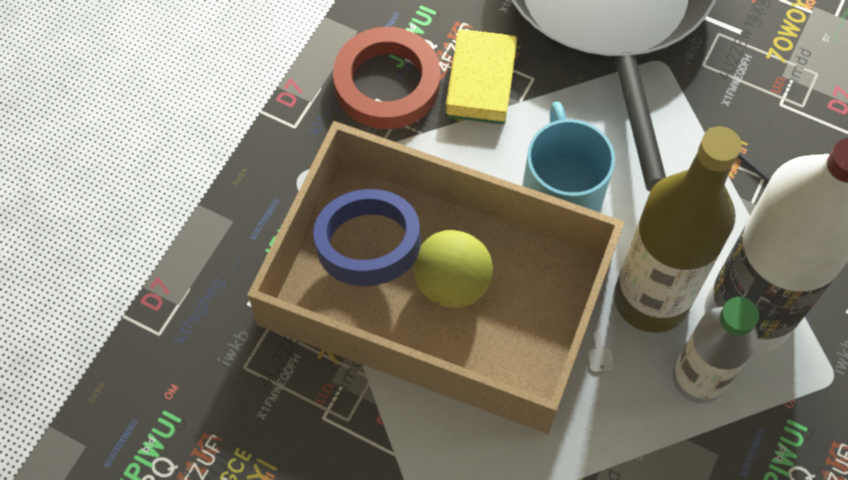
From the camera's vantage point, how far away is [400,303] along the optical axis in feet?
3.85

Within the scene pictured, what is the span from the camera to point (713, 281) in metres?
1.19

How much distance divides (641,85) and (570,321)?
0.26 meters

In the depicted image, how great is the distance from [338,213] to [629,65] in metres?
0.35

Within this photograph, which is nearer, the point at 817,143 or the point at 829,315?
the point at 829,315

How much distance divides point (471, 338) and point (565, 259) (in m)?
0.13

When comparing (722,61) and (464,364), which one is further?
(722,61)

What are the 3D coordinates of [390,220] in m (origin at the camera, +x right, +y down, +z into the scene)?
(-0.034, -0.020, 1.211)

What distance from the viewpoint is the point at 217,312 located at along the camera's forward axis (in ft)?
3.84

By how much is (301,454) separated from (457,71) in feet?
1.42

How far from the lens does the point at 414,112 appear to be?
1.25 metres

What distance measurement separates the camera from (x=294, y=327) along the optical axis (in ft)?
3.70

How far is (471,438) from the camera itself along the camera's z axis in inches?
43.96

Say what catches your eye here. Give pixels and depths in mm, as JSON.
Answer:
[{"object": "bottle", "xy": [679, 237], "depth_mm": 988}, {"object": "mug", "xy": [570, 161], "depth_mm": 1240}]

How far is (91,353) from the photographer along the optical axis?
1.83 meters

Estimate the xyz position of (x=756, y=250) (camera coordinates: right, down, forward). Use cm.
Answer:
(28.0, 0.9, 100.4)

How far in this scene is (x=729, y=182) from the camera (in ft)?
4.05
